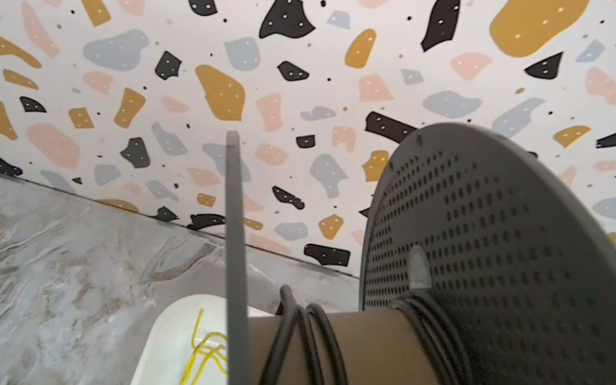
dist the spot at (451, 173) to the spot at (593, 9)? [cm] Round it. Don't use digits. -> thirty centimetres
how far between the spot at (159, 239) and the spot at (503, 207)
[cm] Round it. Don't use digits. -> forty-six centimetres
Quick one: the spot at (506, 87) nearer the lens than the spot at (482, 310)? -> no
In terms of depth, which comes first from the camera: the spot at (503, 207) or the spot at (159, 239)? -> the spot at (503, 207)
Estimate the distance that separates the spot at (506, 87) and the spot at (451, 299). [cm] Round it. Don't use digits. -> thirty-two centimetres
Need depth of the spot at (451, 299) from the camera. [cm] Round it. Don't use digits. -> fourteen centimetres
Let me know the depth of the spot at (593, 9). [cm] Round it. Don't use digits. -> thirty-six centimetres
